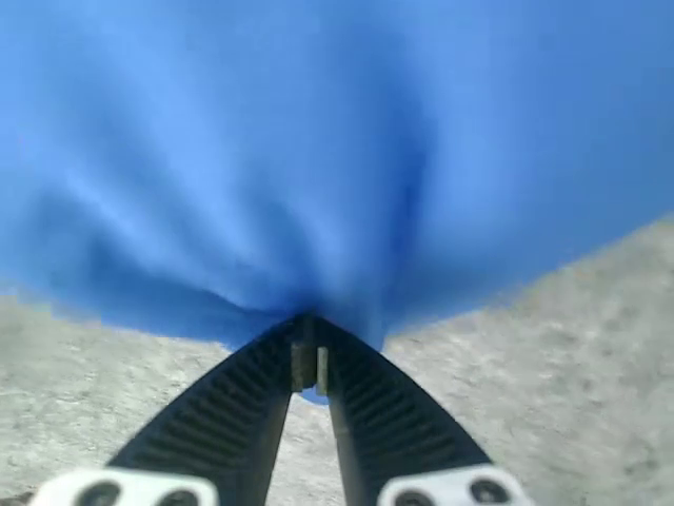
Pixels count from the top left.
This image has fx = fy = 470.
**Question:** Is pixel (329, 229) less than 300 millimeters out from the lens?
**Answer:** yes

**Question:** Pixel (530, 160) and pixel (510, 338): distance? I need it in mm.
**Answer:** 52

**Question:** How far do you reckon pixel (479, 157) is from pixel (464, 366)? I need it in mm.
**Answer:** 65

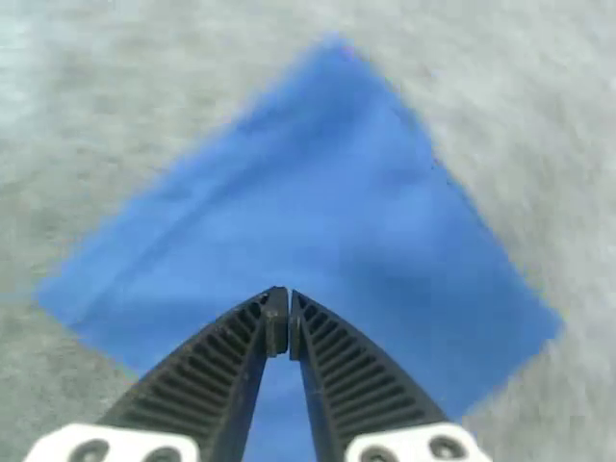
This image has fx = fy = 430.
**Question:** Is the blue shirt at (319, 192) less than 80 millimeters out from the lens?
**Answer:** no

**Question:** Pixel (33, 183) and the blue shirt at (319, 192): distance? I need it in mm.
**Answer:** 119

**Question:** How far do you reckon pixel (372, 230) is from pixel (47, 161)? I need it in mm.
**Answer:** 140

